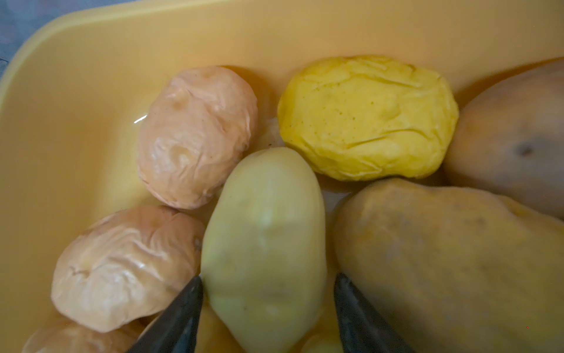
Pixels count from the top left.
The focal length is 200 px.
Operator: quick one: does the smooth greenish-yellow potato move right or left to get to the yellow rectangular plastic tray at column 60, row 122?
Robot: left
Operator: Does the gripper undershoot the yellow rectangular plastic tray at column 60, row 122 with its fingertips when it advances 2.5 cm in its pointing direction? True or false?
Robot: true
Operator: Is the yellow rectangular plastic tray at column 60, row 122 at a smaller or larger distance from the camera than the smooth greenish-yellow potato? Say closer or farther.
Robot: farther
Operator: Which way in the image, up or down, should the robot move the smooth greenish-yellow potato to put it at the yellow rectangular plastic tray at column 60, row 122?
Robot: up
